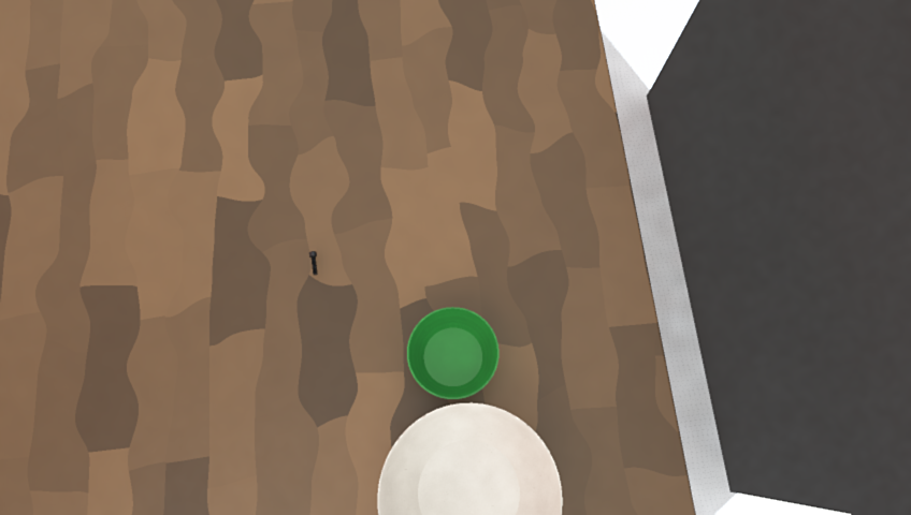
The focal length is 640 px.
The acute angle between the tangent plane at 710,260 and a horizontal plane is 90 deg.
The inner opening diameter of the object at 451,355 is 0.083 m.
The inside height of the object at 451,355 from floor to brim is 0.033 m.
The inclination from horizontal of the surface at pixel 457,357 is 0 deg.
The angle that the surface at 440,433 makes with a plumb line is 42 deg.
